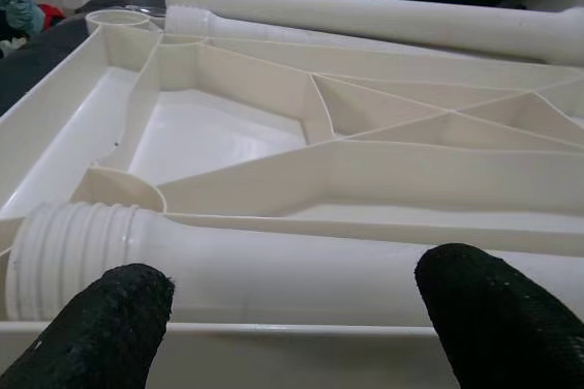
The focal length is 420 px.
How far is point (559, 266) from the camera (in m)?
0.14
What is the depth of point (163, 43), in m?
0.31
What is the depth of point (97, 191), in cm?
17.1
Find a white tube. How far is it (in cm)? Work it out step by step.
Location: (185, 21)
Edges: (165, 19), (445, 52)
Apparent size = sqrt((445 - 165)^2 + (52 - 19)^2) = 282 px
Real size ≈ 24.6 cm
Distance = focal length * real size / apparent size = 420 * 24.6 / 282 = 36.6 cm
